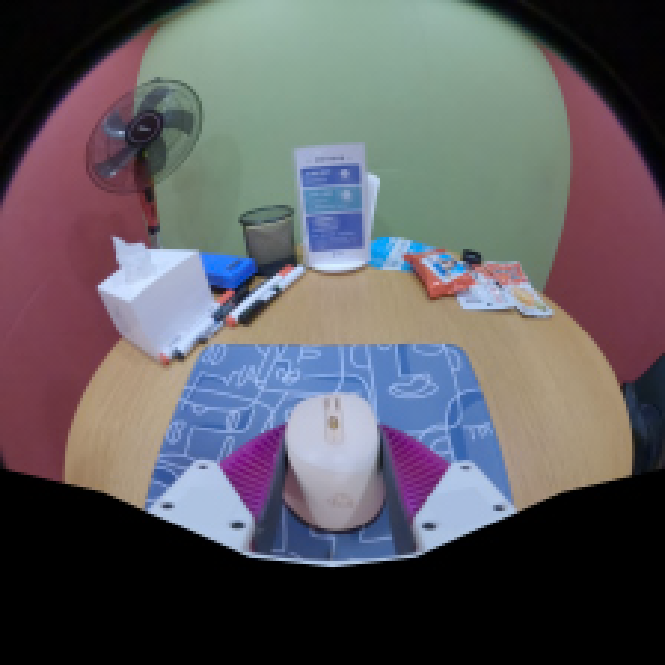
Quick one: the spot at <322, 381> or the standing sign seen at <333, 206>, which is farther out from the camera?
The standing sign seen at <333, 206>
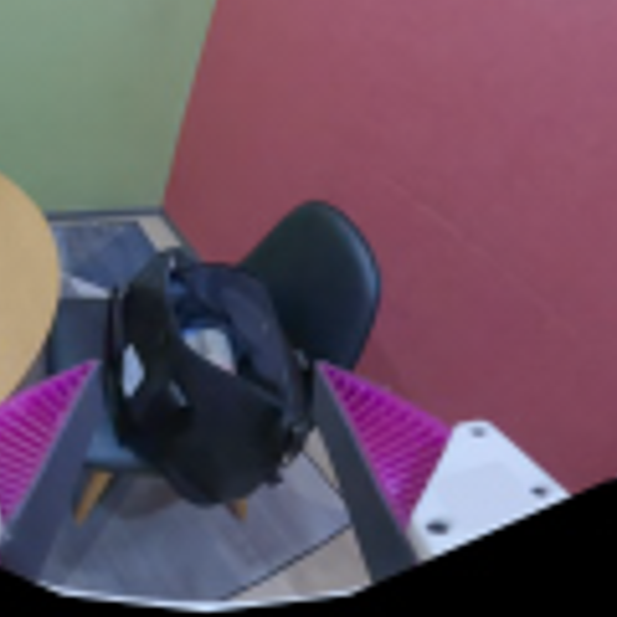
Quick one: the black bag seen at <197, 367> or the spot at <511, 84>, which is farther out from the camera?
The spot at <511, 84>
